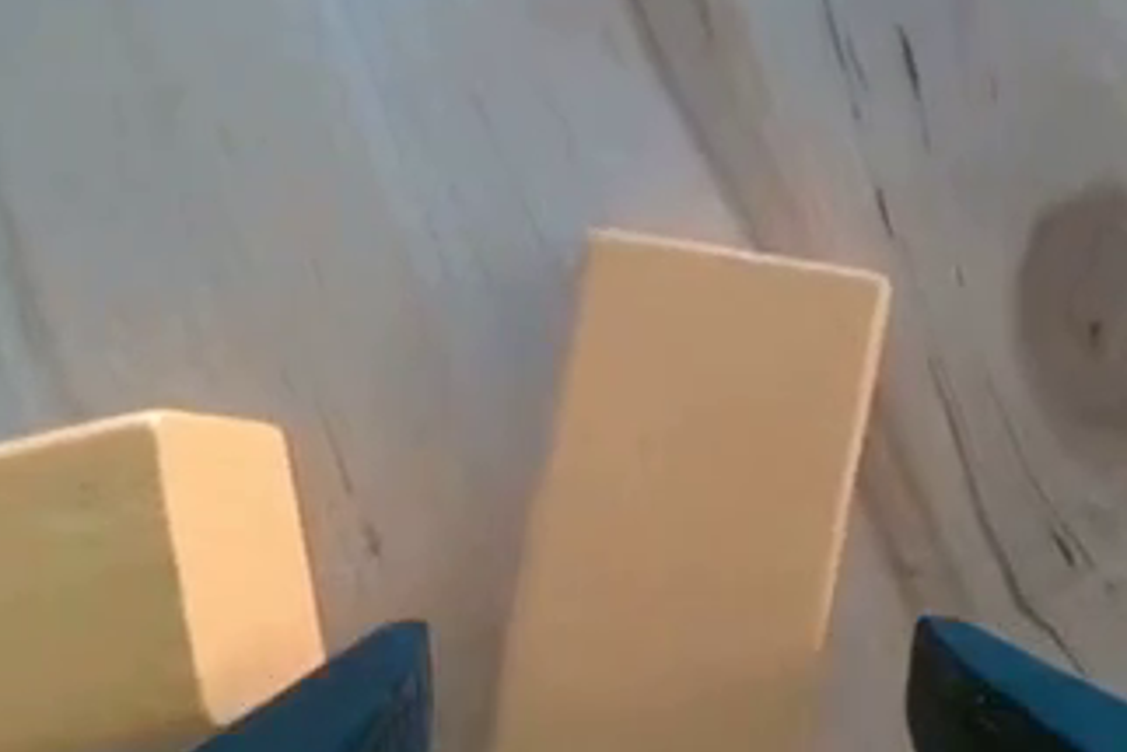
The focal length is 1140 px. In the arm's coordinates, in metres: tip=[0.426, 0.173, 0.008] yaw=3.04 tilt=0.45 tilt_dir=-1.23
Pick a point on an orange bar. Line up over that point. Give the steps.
Orange bar: pixel (684, 554)
Where the gripper would land: (684, 666)
Offset right in the image ≈ 0.001 m
Offset up in the image ≈ 0.010 m
Image right, in the arm's axes = (cos(yaw), sin(yaw)) = (cos(3.04), sin(3.04)) = (-0.995, 0.101)
Image up, in the arm's axes = (-sin(yaw), cos(yaw)) = (-0.101, -0.995)
Move = offset right × image right + offset up × image up = 0.001 × (-0.995, 0.101) + 0.010 × (-0.101, -0.995) = (-0.002, -0.010) m
Target = tip + move = (0.426, 0.173) + (-0.002, -0.010) = (0.424, 0.163) m
Distance to move = √((-0.002)² + (-0.010)²) = 0.010 m
Lined up already (within 0.02 m)? 0.010 < 0.02, so yes
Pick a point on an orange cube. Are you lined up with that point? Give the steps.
Orange cube: pixel (92, 582)
Where the gripper would land: (684, 666)
Offset right in the image ≈ -0.052 m
Offset up in the image ≈ 0.008 m
Image right, in the arm's axes = (cos(yaw), sin(yaw)) = (cos(3.04), sin(3.04)) = (-0.995, 0.101)
Image up, in the arm's axes = (-sin(yaw), cos(yaw)) = (-0.101, -0.995)
Move = offset right × image right + offset up × image up = -0.052 × (-0.995, 0.101) + 0.008 × (-0.101, -0.995) = (0.051, -0.013) m
Target = tip + move = (0.426, 0.173) + (0.051, -0.013) = (0.477, 0.160) m
Distance to move = √(0.051² + (-0.013)²) = 0.053 m
Lined up (within 0.02 m)? 0.053 ≥ 0.02, so no
